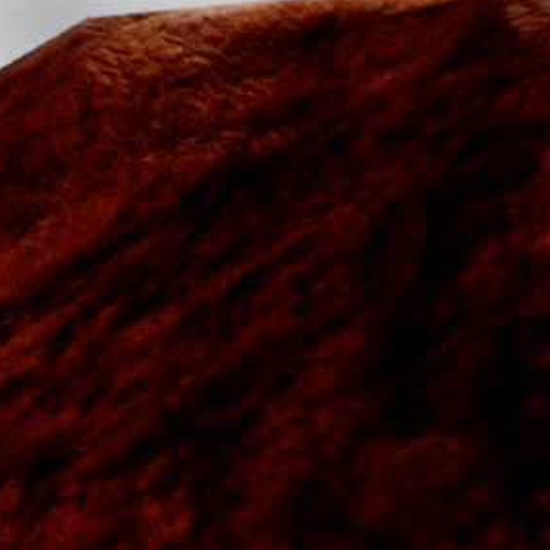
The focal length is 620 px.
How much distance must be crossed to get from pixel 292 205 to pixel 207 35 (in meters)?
0.96

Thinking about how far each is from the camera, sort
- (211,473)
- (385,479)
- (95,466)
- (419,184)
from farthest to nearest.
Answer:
(419,184), (95,466), (211,473), (385,479)

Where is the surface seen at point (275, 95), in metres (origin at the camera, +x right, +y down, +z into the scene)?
(-0.02, -0.77, 2.97)

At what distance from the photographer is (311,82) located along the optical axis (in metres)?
3.02

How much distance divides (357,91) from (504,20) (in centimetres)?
64

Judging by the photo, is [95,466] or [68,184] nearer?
[95,466]

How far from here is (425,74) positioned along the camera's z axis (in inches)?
112

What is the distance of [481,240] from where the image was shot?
7.24 ft

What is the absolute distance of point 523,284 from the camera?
205cm

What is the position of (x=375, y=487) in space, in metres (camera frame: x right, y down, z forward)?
(0.27, 0.58, 1.63)

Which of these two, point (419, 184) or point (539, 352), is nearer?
point (539, 352)

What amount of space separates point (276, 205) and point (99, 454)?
124cm

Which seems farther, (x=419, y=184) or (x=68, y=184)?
(x=68, y=184)

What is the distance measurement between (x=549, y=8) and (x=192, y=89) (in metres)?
1.49

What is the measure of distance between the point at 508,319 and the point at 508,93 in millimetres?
961

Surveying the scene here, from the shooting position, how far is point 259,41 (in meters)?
3.05

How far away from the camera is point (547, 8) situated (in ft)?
9.43

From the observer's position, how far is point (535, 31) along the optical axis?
2.76m

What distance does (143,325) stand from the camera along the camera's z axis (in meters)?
2.30

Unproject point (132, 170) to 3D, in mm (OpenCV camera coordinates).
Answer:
(-645, -442, 2806)

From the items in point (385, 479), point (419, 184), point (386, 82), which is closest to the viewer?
point (385, 479)

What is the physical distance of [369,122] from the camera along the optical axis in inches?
109

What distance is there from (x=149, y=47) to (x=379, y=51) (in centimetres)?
102
